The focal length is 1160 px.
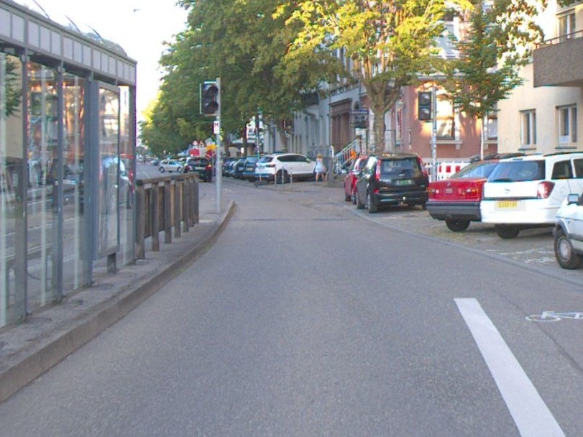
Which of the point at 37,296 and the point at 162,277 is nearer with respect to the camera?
the point at 37,296

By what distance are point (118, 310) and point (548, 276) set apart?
21.3 feet

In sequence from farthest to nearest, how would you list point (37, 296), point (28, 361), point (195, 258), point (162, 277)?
point (195, 258)
point (162, 277)
point (37, 296)
point (28, 361)

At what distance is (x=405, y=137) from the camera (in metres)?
54.3

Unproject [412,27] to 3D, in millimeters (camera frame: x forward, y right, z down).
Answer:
(40122, 4232, -6353)

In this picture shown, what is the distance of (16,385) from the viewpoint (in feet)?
25.9

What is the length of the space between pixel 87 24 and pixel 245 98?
173 feet

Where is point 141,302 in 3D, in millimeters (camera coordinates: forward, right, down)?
(12606, -1573, 843)

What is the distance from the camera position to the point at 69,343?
31.0 feet

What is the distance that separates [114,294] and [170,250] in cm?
584

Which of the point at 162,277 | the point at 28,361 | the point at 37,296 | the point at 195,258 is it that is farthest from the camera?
the point at 195,258

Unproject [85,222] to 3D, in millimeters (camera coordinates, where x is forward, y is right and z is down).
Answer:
(12964, -2225, 29)

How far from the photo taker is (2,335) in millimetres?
9634

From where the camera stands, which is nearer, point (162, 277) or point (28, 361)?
point (28, 361)

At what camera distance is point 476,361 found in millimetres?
8934

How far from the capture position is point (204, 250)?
19.3 metres

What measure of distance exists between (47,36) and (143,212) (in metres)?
5.68

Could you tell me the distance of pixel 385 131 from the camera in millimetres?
53386

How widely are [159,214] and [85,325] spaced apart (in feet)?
25.1

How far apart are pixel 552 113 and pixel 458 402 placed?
30067mm

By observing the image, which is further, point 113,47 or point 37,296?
point 113,47

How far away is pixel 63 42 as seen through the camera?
11313 millimetres

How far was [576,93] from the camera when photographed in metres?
34.3
